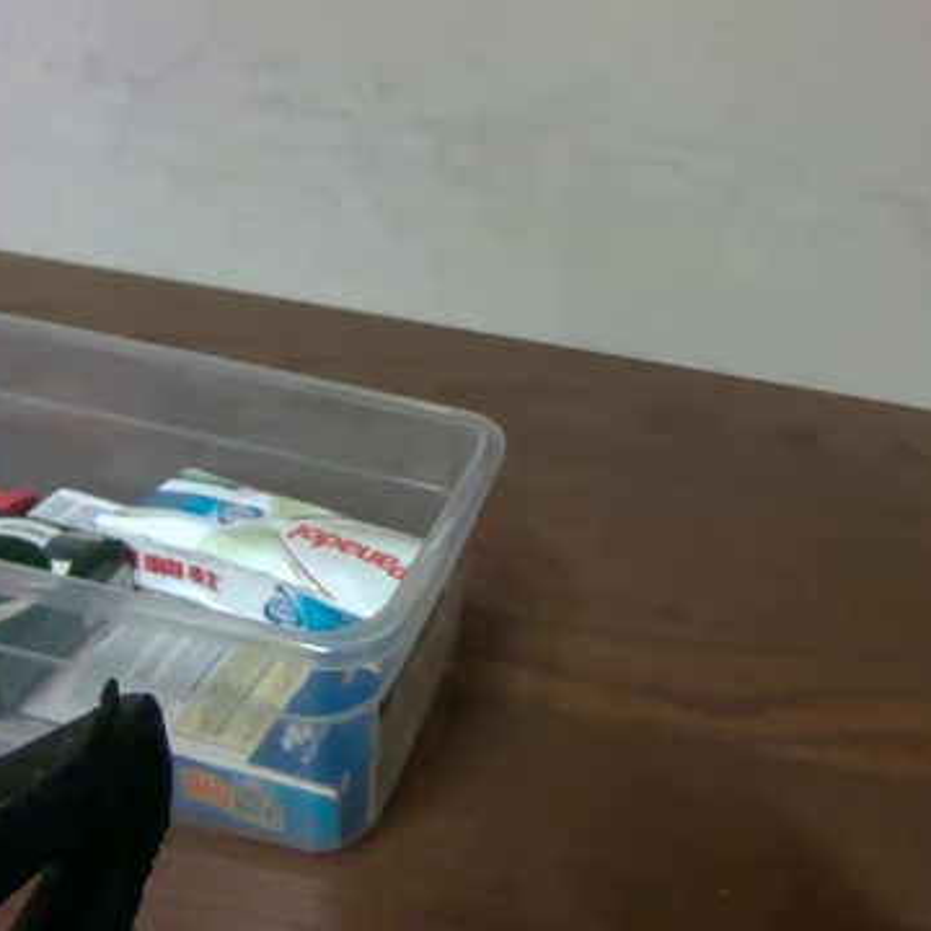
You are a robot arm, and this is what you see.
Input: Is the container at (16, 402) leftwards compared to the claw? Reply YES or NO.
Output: YES
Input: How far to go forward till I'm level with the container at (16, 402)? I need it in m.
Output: 0.252 meters
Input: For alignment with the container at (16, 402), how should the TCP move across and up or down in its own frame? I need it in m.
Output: left by 0.237 meters and down by 0.050 meters
